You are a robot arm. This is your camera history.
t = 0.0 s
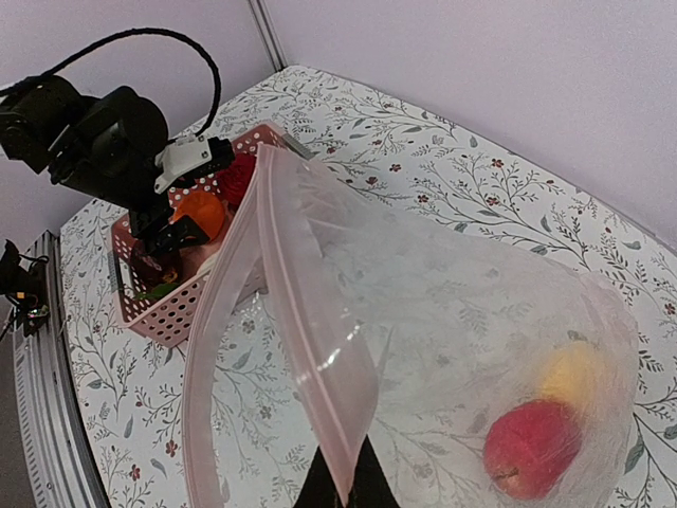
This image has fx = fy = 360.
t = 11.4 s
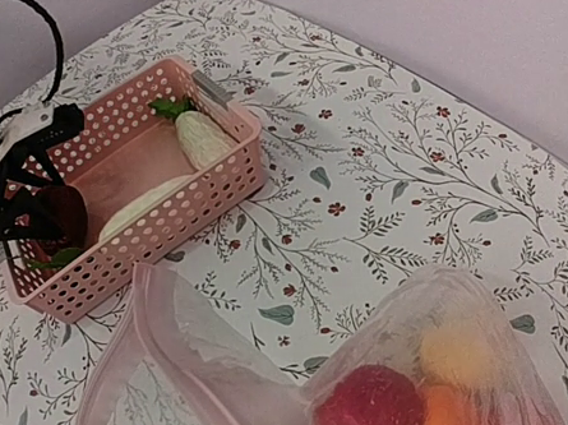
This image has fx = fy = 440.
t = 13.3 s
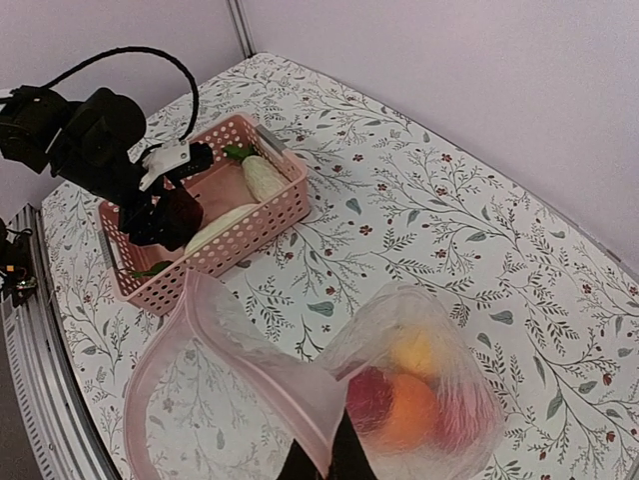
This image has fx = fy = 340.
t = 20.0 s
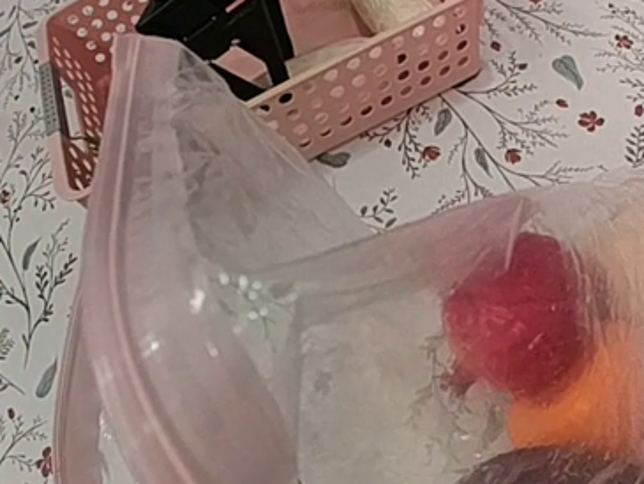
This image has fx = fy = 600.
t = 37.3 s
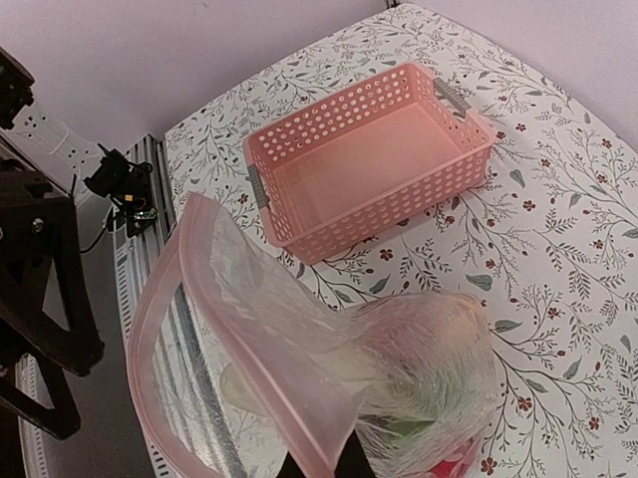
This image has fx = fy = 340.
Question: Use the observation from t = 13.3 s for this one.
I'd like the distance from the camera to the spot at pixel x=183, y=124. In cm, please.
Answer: 68.1 cm.

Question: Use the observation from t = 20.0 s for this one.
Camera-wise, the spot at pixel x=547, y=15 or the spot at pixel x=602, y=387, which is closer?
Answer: The spot at pixel x=602, y=387 is closer to the camera.

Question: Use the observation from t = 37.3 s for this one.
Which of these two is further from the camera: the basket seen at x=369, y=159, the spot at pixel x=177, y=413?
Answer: Farther: the basket seen at x=369, y=159

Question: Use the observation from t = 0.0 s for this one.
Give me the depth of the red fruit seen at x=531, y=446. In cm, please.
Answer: I'd say 22.0 cm.

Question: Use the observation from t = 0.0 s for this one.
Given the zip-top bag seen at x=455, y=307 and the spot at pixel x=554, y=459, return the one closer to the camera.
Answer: The spot at pixel x=554, y=459 is nearer the lens.

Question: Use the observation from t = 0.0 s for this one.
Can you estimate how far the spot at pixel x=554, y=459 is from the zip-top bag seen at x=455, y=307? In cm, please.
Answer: ~17.6 cm

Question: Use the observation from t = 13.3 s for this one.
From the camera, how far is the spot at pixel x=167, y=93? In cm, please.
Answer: About 77.9 cm.

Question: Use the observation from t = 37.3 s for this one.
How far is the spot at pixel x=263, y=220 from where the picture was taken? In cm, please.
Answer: I'd estimate 39.4 cm.

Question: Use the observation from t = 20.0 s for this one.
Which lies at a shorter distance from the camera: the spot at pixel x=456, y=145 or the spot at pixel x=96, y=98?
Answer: Closer: the spot at pixel x=456, y=145

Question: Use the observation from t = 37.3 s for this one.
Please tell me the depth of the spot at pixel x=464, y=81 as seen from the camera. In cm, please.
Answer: It's about 51.7 cm away.

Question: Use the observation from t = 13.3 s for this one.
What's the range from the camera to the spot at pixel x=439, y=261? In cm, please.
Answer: 42.4 cm or so.

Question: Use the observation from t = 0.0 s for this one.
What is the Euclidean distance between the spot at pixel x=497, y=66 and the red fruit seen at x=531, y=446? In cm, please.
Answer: About 44.1 cm apart.

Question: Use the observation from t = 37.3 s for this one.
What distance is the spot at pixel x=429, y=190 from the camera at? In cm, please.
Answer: Estimated at 38.8 cm.

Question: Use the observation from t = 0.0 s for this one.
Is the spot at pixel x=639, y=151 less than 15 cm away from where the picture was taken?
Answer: nope

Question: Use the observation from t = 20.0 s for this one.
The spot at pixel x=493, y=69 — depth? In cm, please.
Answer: I'd estimate 40.1 cm.

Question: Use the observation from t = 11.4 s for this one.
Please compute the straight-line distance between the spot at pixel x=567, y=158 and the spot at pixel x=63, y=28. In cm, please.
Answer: Straight line: 88.4 cm.

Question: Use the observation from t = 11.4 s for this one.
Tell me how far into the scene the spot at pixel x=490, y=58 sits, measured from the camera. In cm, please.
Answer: It's roughly 45.2 cm from the lens.

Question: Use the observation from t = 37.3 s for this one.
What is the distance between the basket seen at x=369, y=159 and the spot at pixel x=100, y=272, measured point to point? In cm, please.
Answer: 56.0 cm

